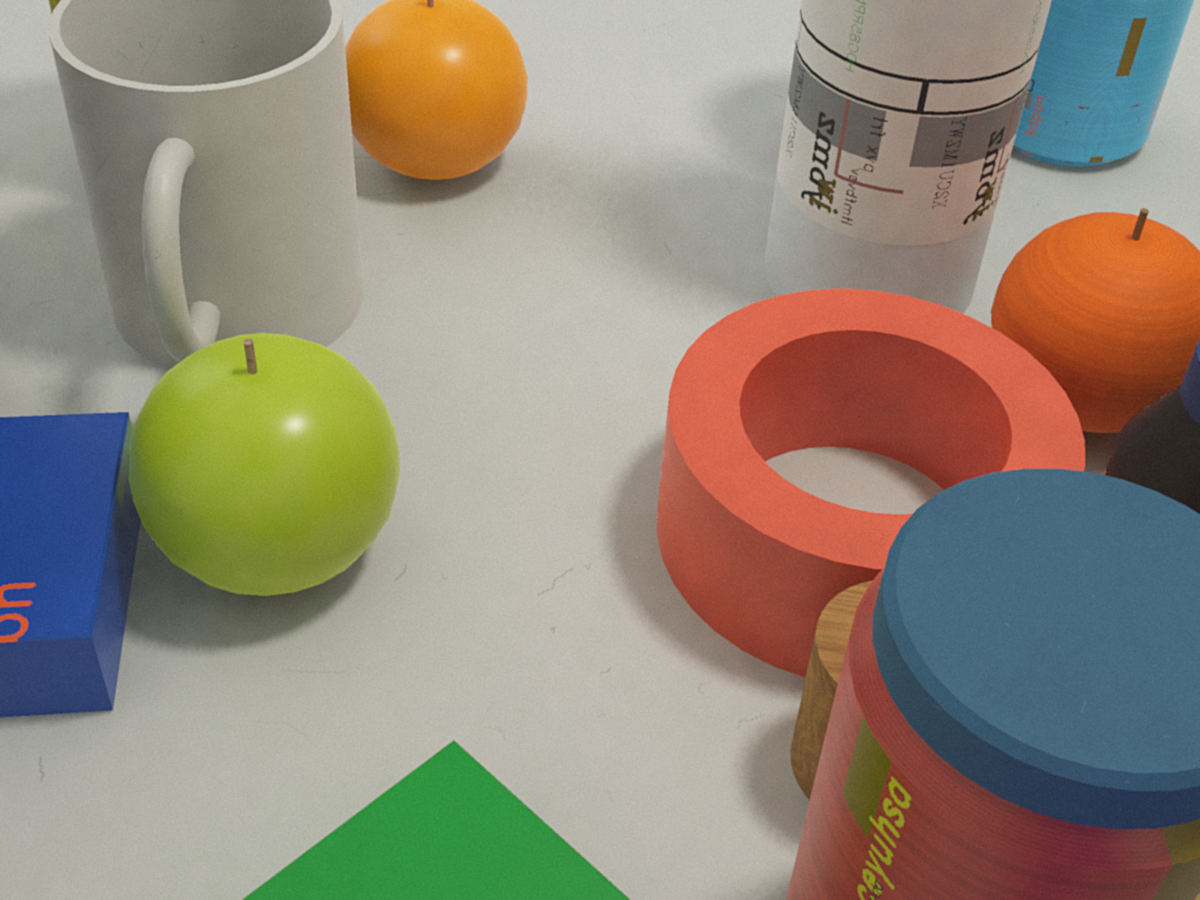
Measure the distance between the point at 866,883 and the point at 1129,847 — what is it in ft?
0.18

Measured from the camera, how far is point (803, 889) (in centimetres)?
32.5

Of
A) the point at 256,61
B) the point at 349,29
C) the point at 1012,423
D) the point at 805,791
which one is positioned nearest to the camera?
the point at 805,791

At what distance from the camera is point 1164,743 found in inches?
9.75

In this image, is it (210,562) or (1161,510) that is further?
(210,562)

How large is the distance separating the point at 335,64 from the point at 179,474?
0.14 meters

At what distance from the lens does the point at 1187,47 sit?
69.1 cm

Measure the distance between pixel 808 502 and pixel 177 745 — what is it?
17.6cm

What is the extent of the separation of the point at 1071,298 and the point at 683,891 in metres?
0.21

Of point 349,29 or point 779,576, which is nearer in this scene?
point 779,576

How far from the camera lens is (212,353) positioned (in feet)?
1.35

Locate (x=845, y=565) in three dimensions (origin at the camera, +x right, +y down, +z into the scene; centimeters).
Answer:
(6.2, 2.9, 39.0)

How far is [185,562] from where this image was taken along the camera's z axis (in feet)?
1.34

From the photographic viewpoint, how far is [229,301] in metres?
0.48

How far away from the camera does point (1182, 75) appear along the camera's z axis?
0.67 meters

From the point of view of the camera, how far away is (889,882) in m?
0.28

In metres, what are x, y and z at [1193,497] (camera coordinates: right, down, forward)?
(0.140, 0.011, 0.363)
